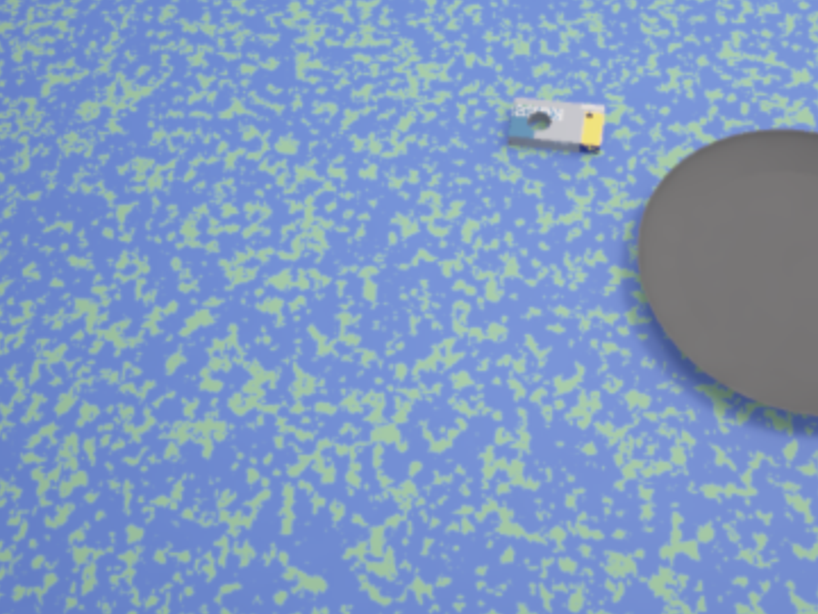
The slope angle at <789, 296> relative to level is 0 degrees.
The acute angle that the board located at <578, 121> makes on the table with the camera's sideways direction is 12 degrees.
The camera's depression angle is 62 degrees.
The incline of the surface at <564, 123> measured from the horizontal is 1 degree.
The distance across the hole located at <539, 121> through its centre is 1.7 cm.
